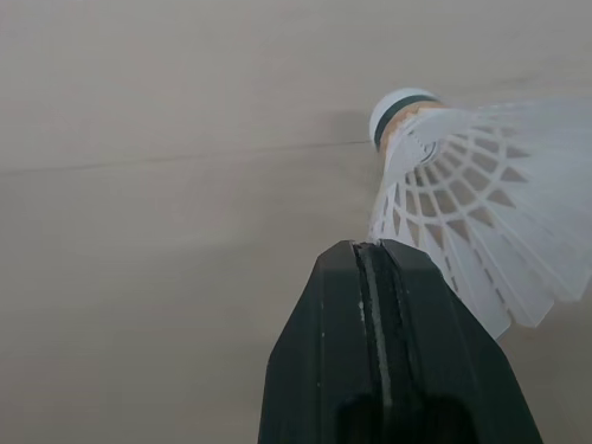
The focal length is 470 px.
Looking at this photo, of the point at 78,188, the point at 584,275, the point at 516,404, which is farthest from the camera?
the point at 78,188

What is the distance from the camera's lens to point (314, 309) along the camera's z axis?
6.9 centimetres

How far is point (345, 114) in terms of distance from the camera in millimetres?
171

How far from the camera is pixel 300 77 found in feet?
0.615

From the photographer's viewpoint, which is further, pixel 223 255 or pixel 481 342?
pixel 223 255

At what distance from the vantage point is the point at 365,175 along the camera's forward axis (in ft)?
0.501

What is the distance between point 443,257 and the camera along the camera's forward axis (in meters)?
0.131

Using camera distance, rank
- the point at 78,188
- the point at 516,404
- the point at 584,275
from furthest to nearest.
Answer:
the point at 78,188, the point at 584,275, the point at 516,404

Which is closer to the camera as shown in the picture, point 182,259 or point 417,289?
point 417,289

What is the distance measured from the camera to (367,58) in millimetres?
194

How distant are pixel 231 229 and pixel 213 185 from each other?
0.065 feet

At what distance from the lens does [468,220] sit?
0.137 m

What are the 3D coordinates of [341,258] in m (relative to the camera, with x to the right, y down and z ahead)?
(0.008, 0.006, 0.080)

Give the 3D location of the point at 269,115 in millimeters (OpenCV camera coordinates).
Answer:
(-10, -40, 173)

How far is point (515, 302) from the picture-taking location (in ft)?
0.386

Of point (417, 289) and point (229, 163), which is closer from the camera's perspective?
point (417, 289)

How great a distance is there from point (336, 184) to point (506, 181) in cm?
5.2

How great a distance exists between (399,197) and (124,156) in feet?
0.308

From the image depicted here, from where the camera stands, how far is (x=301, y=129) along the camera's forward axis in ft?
0.545

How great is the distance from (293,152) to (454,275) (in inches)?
2.65

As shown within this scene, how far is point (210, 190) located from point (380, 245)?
79mm

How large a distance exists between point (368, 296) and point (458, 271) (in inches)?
2.70

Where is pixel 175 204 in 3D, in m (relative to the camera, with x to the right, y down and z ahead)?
(-0.037, -0.006, 0.146)
